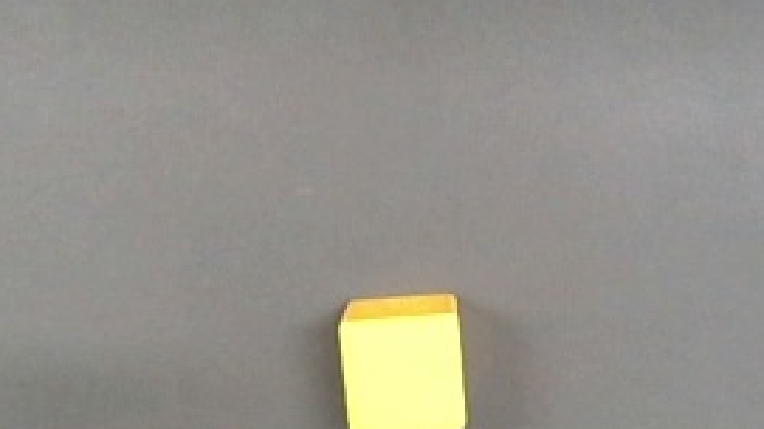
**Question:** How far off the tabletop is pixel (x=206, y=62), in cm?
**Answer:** 0.0 cm

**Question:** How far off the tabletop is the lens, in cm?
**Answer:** 50.0 cm

